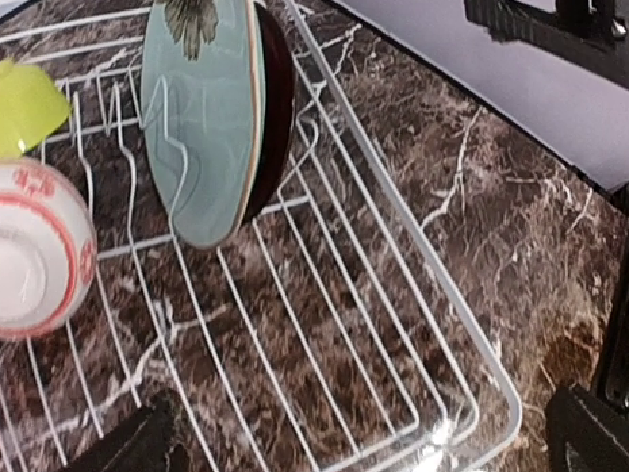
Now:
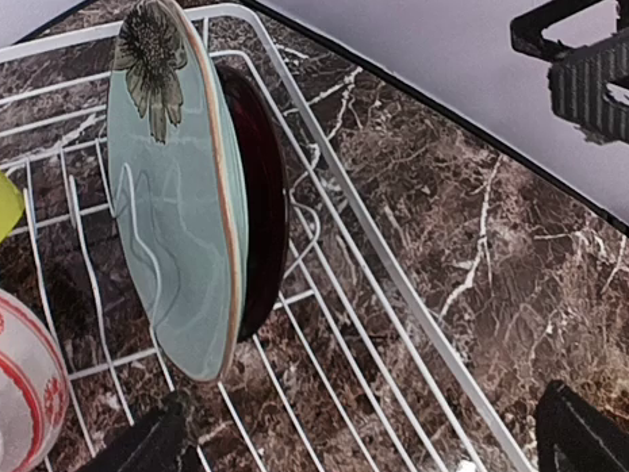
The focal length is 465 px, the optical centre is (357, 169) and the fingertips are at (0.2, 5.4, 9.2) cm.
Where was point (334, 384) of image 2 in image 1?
[323, 280]
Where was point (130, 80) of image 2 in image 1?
[168, 12]
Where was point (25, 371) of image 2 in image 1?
[68, 227]
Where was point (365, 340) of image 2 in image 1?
[354, 241]
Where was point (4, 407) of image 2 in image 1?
[48, 255]
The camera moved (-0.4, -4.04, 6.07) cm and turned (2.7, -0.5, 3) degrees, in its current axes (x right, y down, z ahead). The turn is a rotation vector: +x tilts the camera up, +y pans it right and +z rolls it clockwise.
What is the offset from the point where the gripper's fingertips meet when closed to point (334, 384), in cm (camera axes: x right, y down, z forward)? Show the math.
In image 1: (323, 280)
Lens distortion: too large to triangulate
Estimated depth ≈ 28.8 cm
Right of the camera ≈ -1.5 cm
Down from the camera ≈ 14.4 cm
Offset = (right, down, depth) − fingertips = (-1.5, 14.4, 28.8) − (0.2, 5.4, 9.2) = (-1.7, 9.0, 19.6) cm
Between the fingers? no
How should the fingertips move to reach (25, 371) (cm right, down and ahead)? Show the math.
In image 1: (68, 227)
Lens distortion: too large to triangulate
Estimated depth ≈ 15.9 cm
Right of the camera ≈ -15.1 cm
Down from the camera ≈ 9.1 cm
Offset = (right, down, depth) − fingertips = (-15.1, 9.1, 15.9) − (0.2, 5.4, 9.2) = (-15.3, 3.7, 6.7) cm
Between the fingers? no
